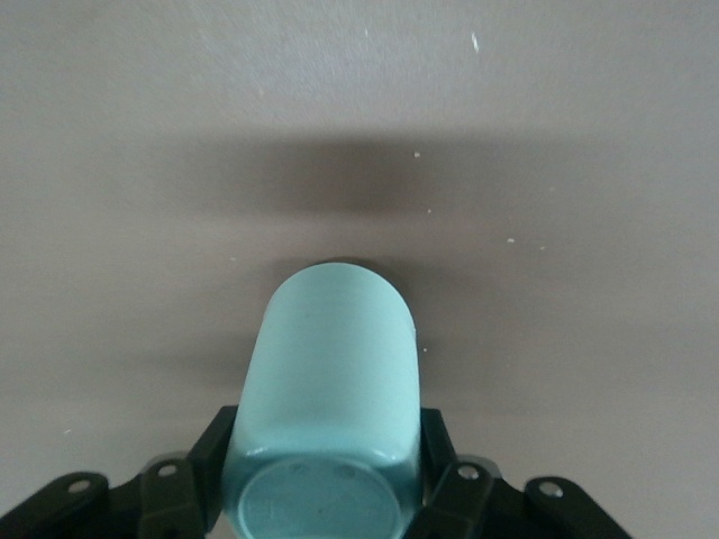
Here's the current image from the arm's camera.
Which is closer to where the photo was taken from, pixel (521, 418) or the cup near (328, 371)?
the cup near (328, 371)
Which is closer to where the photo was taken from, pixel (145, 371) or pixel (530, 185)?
pixel (530, 185)
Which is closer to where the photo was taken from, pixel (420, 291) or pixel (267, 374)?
pixel (267, 374)
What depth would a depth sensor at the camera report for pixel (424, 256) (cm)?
approximately 19.1 centimeters
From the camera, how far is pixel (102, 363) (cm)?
approximately 21.2 centimeters
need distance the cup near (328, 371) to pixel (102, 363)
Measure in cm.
approximately 14.3 centimeters
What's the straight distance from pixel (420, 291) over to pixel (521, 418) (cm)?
approximately 9.1 centimeters
